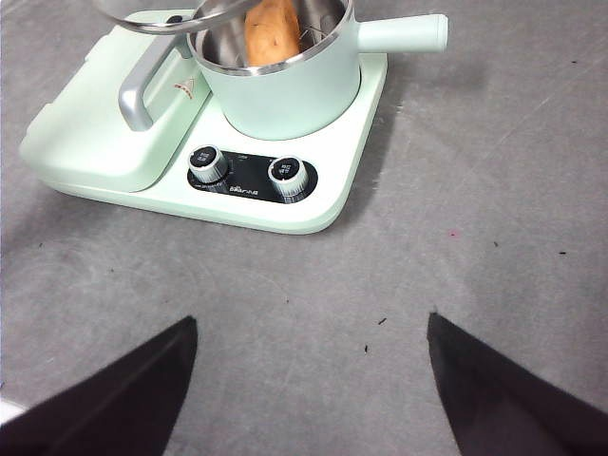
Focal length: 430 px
Input: How far in the gripper's pointing direction does the potato @ (271, 24) lie beyond the fingertips, in centimetres? A rough figure will do. Answer in JSON.
Output: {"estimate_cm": 32}
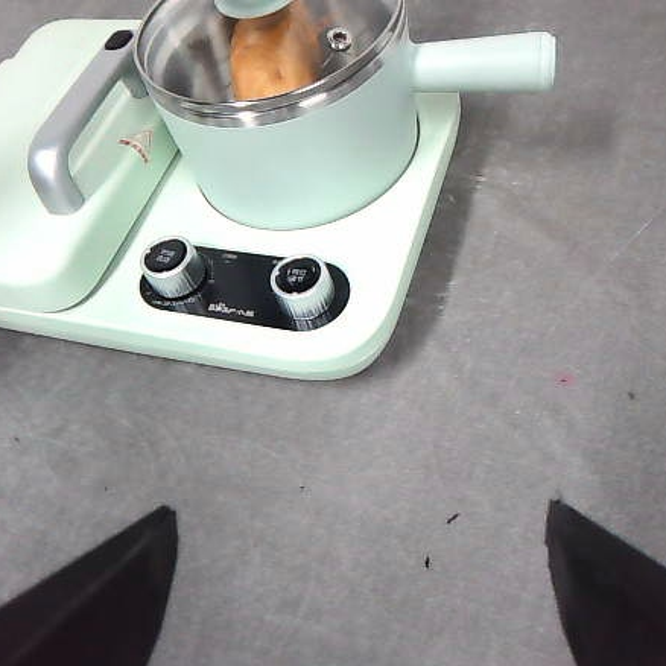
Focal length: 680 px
Input: How far in the gripper's pointing direction does the lid @ (184, 44) lie beyond the fingertips, in centimetres? A rough figure will do. Answer in JSON.
Output: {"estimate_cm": 35}
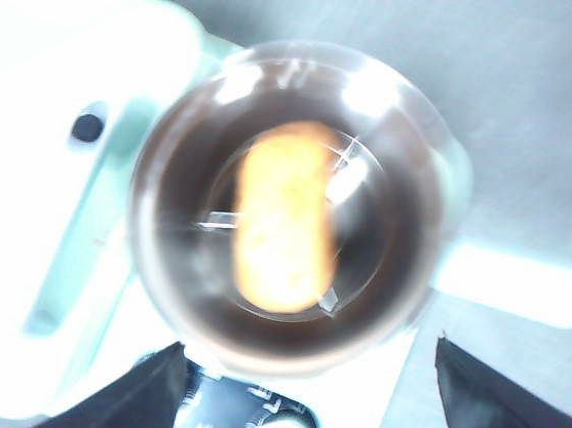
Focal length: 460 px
Input: How far in the gripper's pointing direction does the potato @ (284, 250) lie beyond the fingertips, in centimetres? A rough figure will do. Answer in JSON.
Output: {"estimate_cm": 11}
